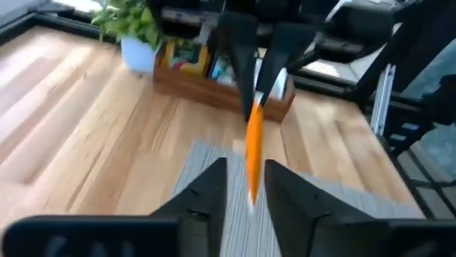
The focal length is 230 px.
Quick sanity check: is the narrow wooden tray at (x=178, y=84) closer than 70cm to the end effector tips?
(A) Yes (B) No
(A) Yes
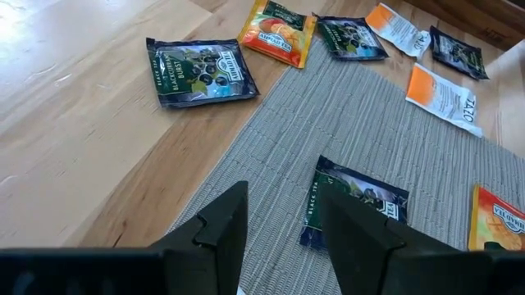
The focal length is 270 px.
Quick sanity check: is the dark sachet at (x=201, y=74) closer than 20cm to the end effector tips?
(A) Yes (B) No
(A) Yes
